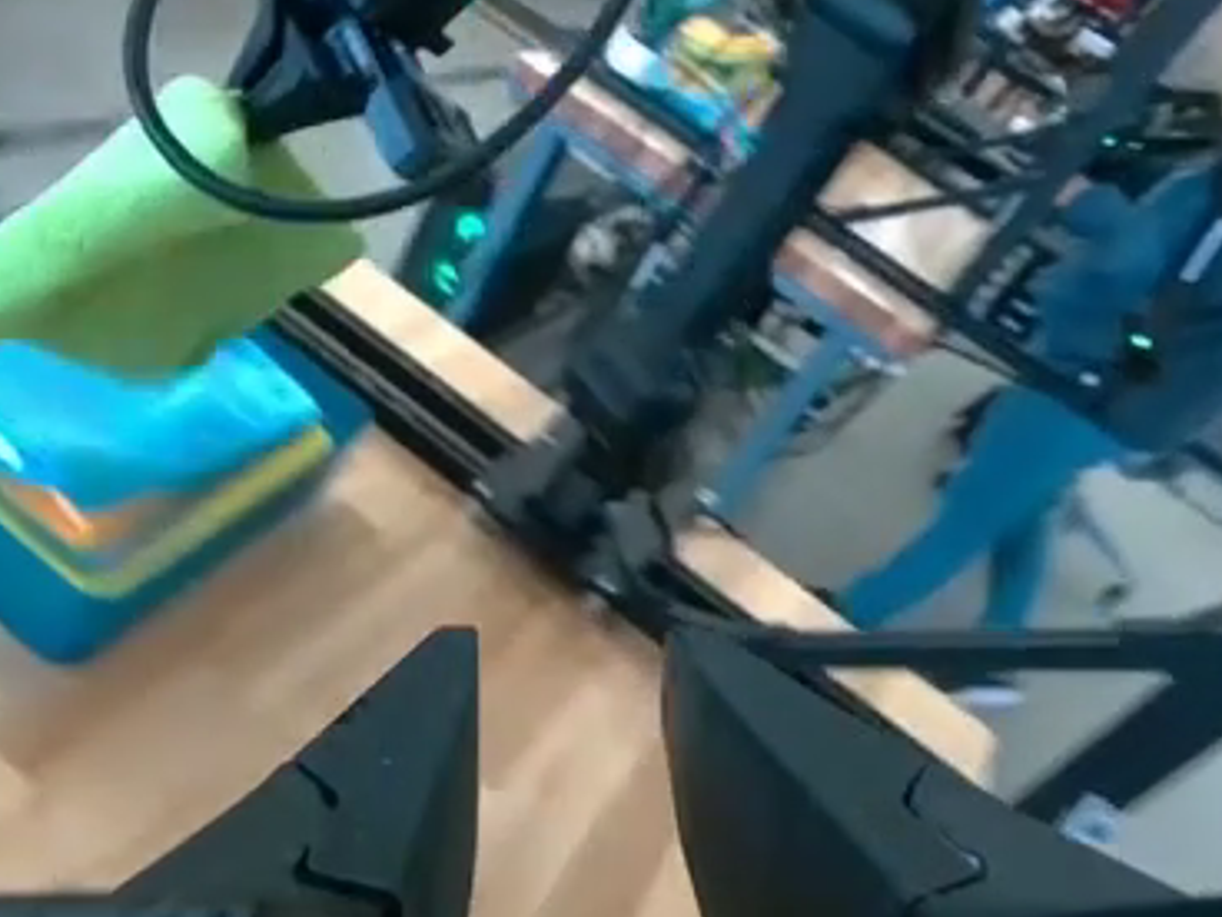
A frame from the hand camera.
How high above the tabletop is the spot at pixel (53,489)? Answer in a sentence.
Its height is 0.078 metres.
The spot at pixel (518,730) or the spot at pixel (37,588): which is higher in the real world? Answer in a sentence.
The spot at pixel (37,588) is higher.
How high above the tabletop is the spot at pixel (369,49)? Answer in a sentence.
It's 0.319 metres up.
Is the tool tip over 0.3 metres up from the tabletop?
Yes.
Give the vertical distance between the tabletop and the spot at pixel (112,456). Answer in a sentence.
It's 0.086 metres up.
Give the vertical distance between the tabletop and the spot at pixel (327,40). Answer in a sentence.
It's 0.314 metres up.
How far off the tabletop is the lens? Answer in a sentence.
It's 0.454 metres up.
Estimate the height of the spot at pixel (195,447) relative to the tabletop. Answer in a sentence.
Its height is 0.087 metres.
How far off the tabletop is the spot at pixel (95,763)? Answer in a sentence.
Its height is 0.000 metres.
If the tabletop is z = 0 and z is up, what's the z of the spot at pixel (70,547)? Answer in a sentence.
It's 0.063 metres up.
